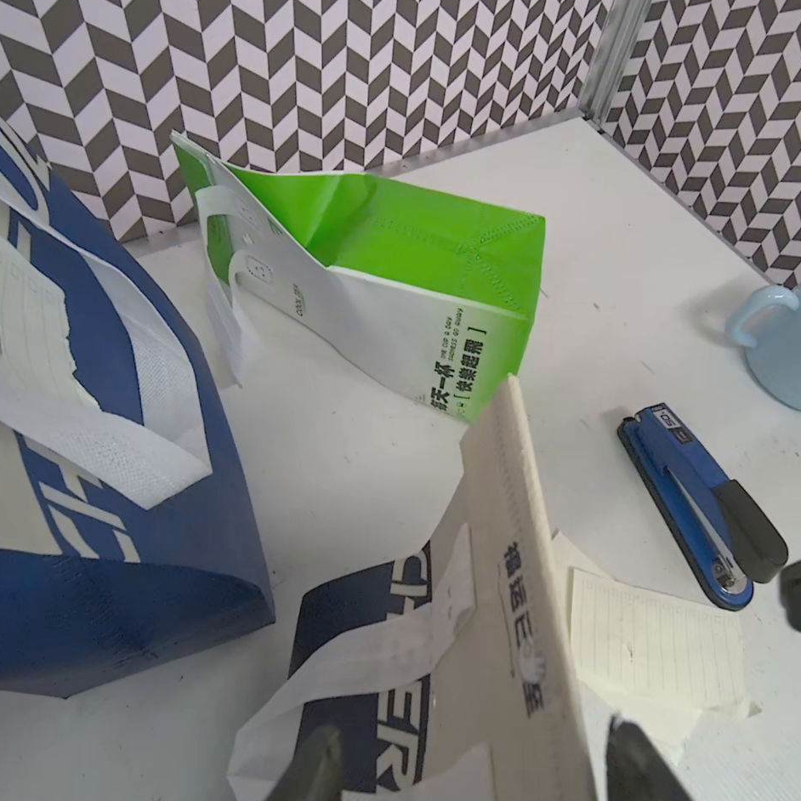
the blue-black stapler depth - 396 millimetres
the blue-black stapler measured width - 56 millimetres
